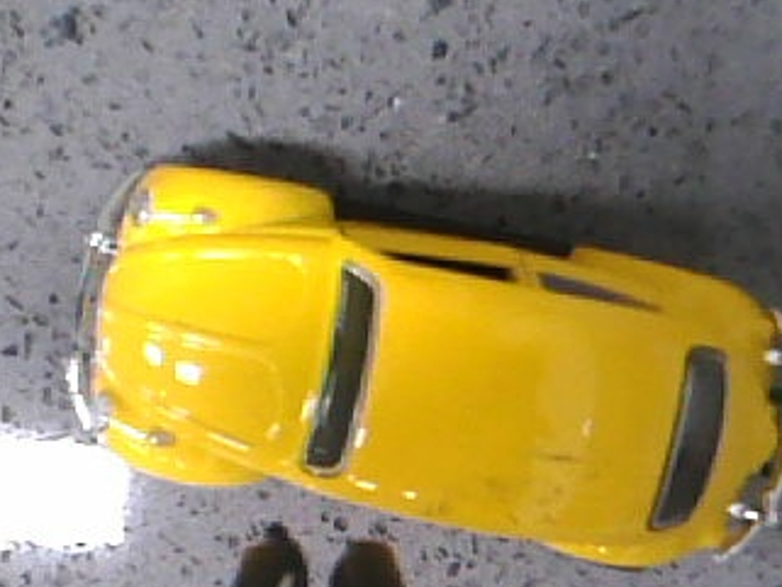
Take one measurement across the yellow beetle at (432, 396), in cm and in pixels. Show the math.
Real size ≈ 4.2 cm
Endpoints: (410, 515), (463, 240)
Size in the image = √((463 - 410)² + (515 - 240)²) = 280 px
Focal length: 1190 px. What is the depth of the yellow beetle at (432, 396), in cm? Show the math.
Distance = focal length × real size / size in the image = 1190 × 4.2 / 280 = 17.9 cm
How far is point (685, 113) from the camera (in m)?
0.197
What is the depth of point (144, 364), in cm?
17.9
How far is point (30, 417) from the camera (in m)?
0.200
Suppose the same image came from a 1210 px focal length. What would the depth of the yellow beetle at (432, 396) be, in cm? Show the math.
Distance = focal length × real size / size in the image = 1210 × 4.2 / 280 = 18.1 cm
